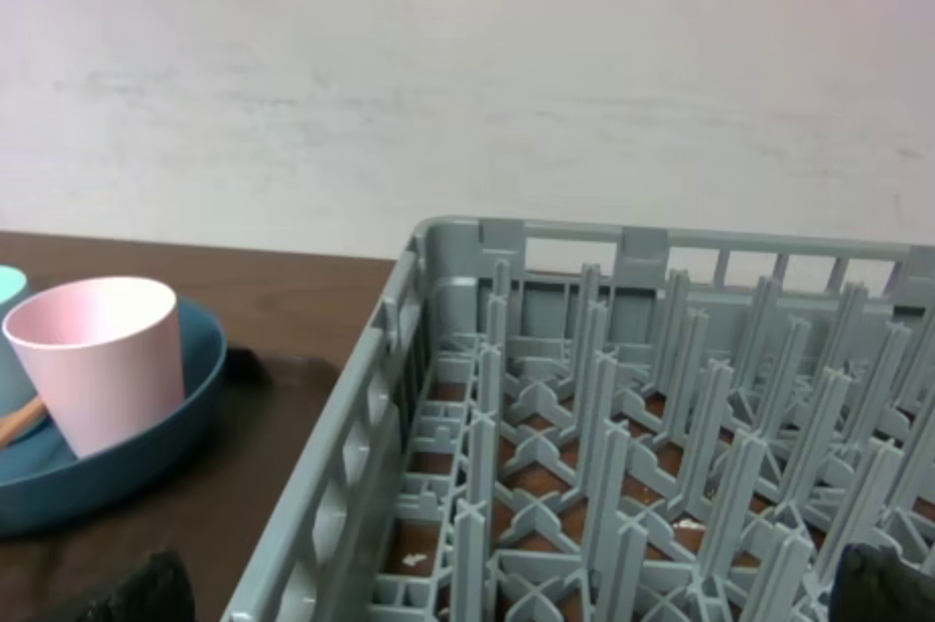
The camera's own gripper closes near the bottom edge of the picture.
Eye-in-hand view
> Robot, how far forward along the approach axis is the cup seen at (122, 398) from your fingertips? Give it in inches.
8.3 in
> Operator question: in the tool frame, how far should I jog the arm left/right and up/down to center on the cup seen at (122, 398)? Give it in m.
left by 0.184 m; down by 0.077 m
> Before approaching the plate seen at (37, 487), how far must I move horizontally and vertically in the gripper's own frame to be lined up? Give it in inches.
left by 7.9 in; down by 3.8 in
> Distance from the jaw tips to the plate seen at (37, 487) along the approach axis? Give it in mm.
161 mm
